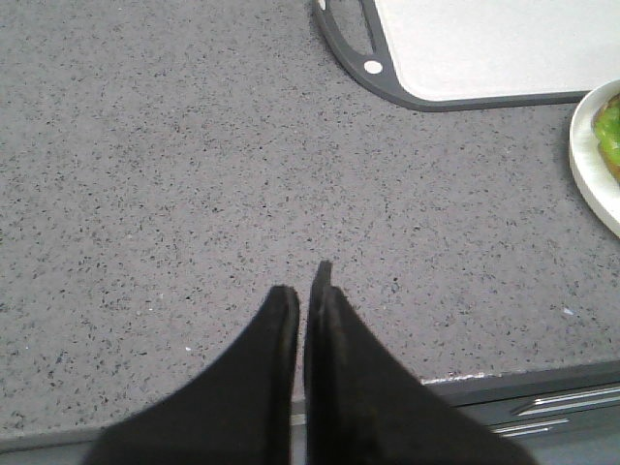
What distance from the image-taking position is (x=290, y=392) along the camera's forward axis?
0.100 meters

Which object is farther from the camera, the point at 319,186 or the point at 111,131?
the point at 111,131

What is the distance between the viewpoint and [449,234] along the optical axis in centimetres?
31.7

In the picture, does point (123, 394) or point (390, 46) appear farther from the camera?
point (390, 46)

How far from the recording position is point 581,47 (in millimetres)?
414

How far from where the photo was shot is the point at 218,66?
400 millimetres

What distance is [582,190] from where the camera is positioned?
329mm

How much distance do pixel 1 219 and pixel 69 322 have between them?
94mm

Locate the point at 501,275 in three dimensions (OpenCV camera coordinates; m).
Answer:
(0.120, 0.041, 0.302)

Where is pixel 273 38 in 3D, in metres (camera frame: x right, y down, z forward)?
(-0.033, -0.152, 0.421)

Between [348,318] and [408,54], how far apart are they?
1.141 ft

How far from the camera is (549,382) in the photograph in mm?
272

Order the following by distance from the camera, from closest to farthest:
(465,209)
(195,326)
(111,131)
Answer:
(195,326)
(465,209)
(111,131)

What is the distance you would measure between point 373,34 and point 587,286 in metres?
0.261

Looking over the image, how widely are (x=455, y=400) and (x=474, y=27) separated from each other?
0.320 metres

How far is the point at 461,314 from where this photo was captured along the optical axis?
287 mm

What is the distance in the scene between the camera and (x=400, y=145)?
35.8 centimetres

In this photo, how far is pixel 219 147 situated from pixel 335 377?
0.291 meters

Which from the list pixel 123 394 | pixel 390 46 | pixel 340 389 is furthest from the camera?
pixel 390 46

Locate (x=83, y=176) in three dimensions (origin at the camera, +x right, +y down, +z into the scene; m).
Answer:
(-0.159, -0.024, 0.335)

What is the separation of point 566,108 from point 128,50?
0.364m

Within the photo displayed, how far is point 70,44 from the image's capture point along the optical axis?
41.0cm

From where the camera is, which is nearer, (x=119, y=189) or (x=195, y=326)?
(x=195, y=326)
